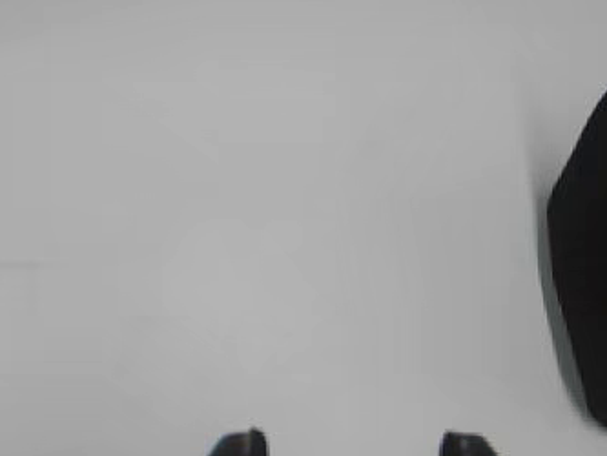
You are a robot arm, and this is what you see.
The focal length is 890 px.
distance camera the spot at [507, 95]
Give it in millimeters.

565 mm.

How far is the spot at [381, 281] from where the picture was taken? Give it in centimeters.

46.1 cm.

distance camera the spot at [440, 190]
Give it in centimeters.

50.6 cm.

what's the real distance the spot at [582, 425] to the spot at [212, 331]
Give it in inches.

7.1 in.

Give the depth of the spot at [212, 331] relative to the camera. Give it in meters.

0.437 m.

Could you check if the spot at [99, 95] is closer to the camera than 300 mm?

No.

